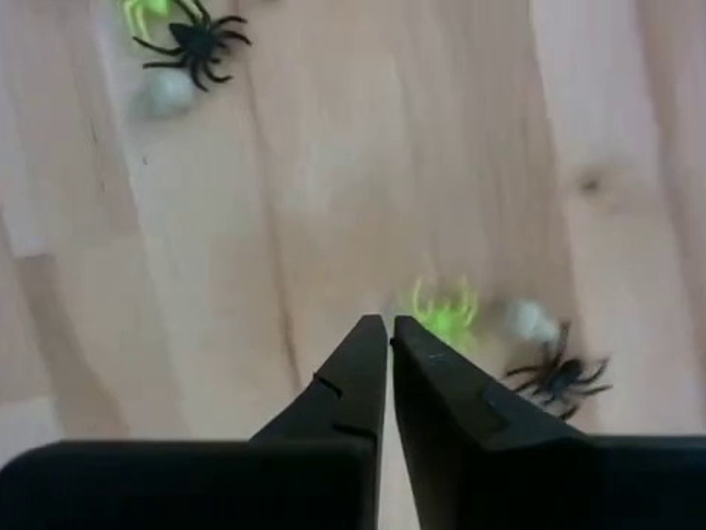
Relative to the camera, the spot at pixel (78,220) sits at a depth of 154 mm.
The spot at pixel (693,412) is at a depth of 154 mm.
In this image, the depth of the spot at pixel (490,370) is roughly 155 mm.
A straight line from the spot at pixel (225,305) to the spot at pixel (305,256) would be 30 mm long.
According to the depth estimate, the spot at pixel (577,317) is 153 mm from the camera.
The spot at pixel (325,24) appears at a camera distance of 146 mm.
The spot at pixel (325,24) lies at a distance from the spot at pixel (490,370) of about 121 mm.
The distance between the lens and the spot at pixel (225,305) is 155 mm.
